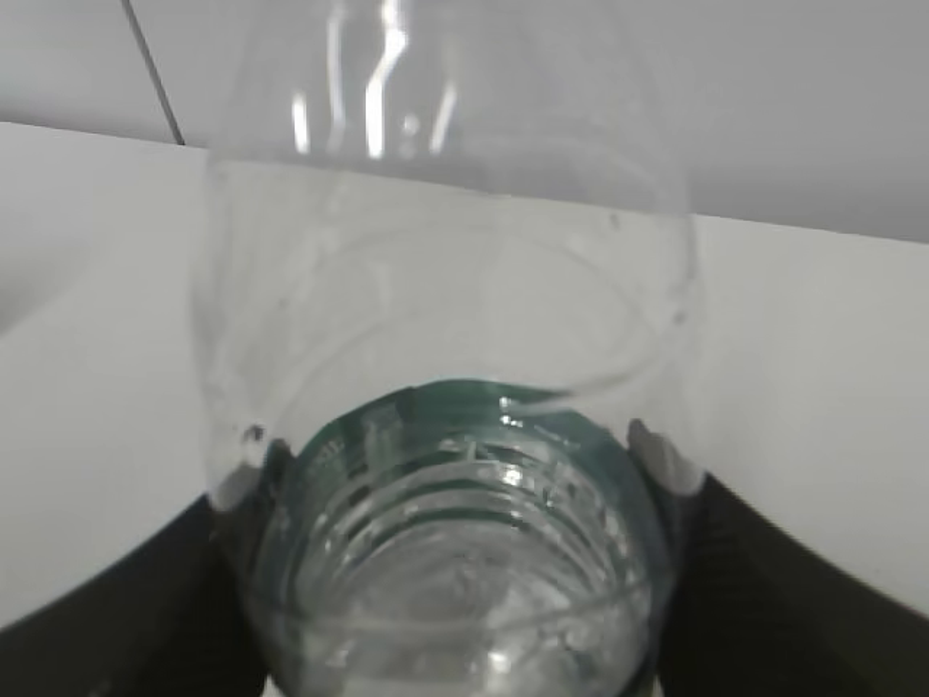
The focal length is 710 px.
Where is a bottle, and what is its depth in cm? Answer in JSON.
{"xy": [446, 275], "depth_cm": 29.2}
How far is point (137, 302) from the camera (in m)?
0.303
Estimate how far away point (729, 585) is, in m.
0.078
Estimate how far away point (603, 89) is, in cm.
29.8
